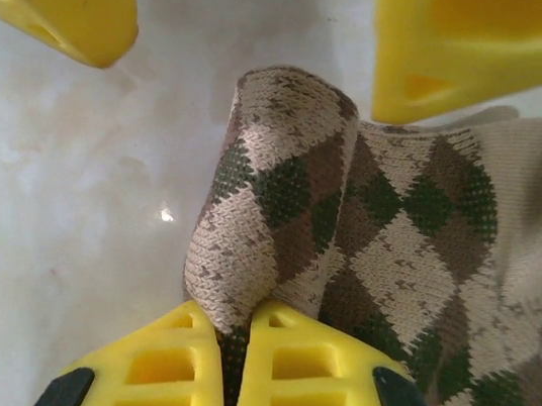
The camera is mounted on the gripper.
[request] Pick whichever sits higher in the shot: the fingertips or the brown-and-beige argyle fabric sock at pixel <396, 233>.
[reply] The brown-and-beige argyle fabric sock at pixel <396, 233>
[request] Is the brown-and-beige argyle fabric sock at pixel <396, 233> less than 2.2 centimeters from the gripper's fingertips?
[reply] No
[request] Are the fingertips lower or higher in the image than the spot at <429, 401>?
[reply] Higher
